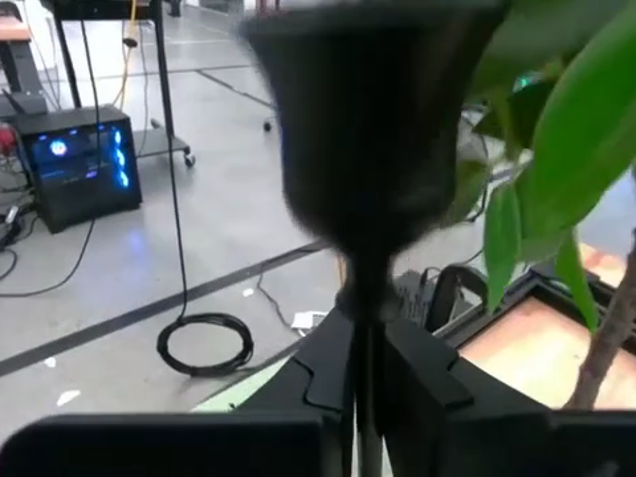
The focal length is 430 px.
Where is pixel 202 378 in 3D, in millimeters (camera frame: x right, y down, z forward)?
(-380, 458, 1395)

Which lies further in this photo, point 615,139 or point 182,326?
point 182,326

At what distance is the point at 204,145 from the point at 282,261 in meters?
1.512

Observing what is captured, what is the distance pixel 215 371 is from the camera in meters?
1.414

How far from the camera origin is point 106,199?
2171 mm

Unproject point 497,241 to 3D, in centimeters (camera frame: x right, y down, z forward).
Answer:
(4.2, 0.1, 10.1)

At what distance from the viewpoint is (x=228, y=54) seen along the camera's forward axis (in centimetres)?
518.1

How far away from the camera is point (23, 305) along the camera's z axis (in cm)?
161.9

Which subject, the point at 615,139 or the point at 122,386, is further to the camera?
the point at 122,386

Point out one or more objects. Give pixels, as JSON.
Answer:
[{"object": "holder", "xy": [367, 119]}]

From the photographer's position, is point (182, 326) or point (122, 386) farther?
point (182, 326)

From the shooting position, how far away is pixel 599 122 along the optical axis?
0.189 ft

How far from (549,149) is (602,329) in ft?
0.400

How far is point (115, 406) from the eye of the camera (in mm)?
1289

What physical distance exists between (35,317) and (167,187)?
1.126m

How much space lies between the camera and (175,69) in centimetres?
471.3

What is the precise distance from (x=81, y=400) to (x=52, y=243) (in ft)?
3.152

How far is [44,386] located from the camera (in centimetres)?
132.5
